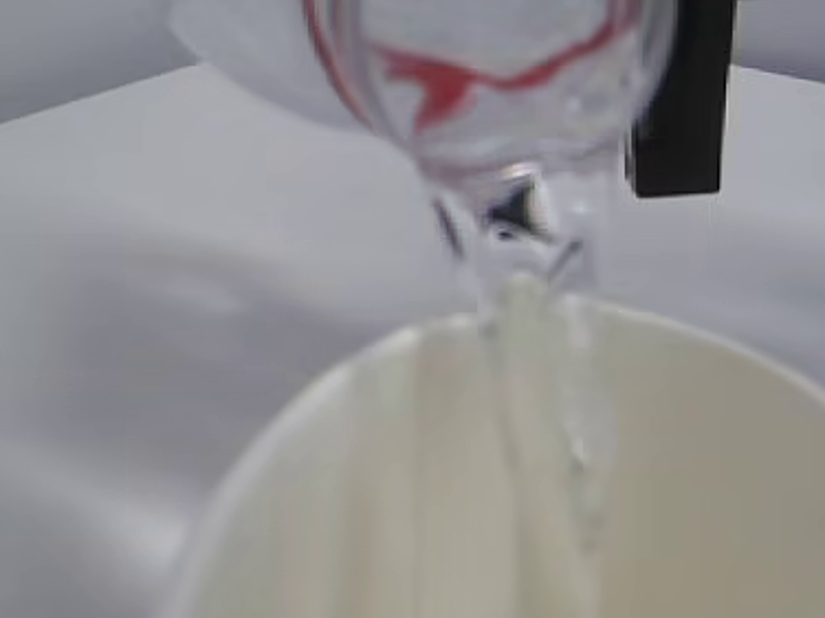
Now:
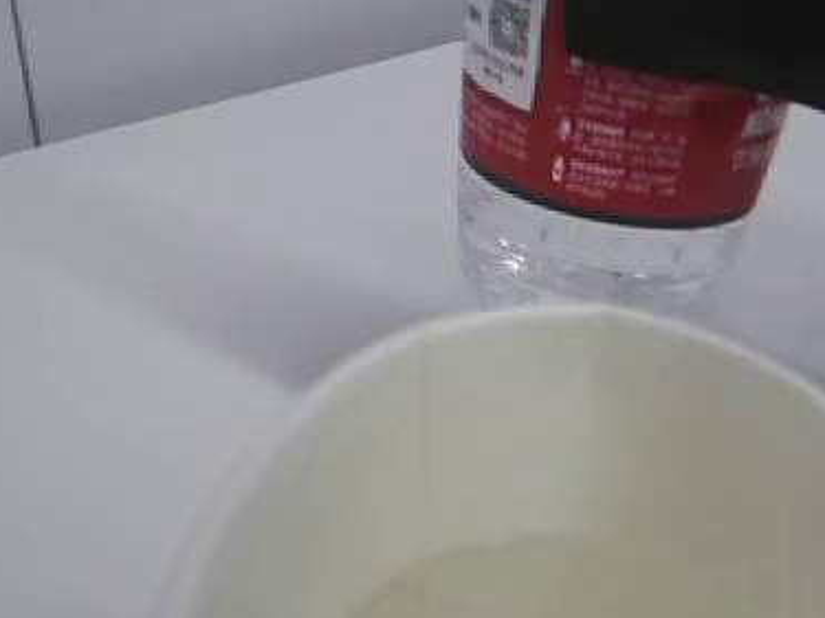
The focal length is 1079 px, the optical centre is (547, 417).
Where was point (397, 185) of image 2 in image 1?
[226, 187]
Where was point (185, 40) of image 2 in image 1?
out of view
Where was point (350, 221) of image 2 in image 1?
[177, 227]
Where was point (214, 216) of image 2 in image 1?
[28, 233]
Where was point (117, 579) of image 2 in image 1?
out of view
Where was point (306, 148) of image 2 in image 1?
[129, 155]
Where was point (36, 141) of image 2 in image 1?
out of view
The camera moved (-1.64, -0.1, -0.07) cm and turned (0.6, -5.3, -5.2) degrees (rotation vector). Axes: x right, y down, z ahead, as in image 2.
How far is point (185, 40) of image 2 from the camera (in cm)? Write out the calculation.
In image 1: out of view, so can't triangulate
Depth by eye ≈ 48.7 cm
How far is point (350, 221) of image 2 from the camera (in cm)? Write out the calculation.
In image 1: (177, 227)
Lens distortion: small
Without the rotation = (177, 227) rotated by (-0.6, 5.3, 5.2) degrees = (303, 216)
Parallax in x = 303 − 350 = -47 px
Pixels from centre = 303 − 547 = -244 px
Depth = (focal length × move right − pixels from centre × move ahead) ÷ parallax = (1079 × (-1.64) − (-244) × (-0.07)) ÷ (-47) = (-1769.56 − 17.08) ÷ (-47) = -1786.64 ÷ (-47) = 38.0 cm
